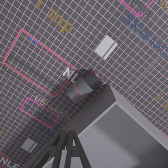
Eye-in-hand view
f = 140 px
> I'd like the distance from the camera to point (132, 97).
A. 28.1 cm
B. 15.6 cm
A
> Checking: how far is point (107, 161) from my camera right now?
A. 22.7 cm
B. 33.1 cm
B
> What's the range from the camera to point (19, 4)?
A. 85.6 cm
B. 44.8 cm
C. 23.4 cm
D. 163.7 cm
C
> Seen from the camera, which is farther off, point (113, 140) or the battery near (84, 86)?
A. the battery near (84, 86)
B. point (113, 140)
B
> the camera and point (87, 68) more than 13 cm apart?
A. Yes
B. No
A
